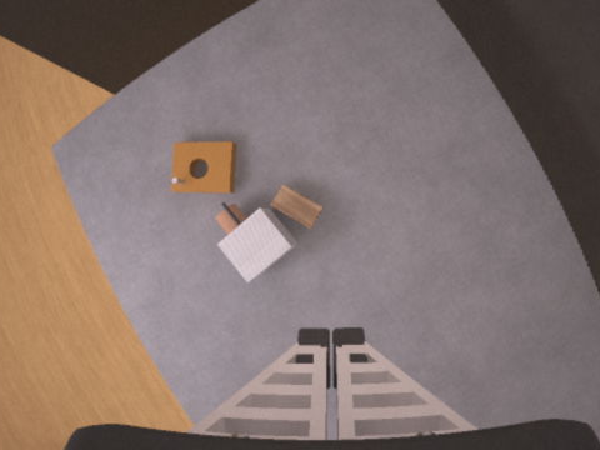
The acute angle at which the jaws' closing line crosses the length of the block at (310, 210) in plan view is 31°.
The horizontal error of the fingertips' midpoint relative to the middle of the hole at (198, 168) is 20 centimetres.
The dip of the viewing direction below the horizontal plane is 83°.
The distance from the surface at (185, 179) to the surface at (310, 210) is 16 centimetres.
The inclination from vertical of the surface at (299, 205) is 90°.
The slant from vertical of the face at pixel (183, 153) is 90°.
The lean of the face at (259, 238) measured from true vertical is 90°.
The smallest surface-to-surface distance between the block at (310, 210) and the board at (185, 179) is 5 centimetres.
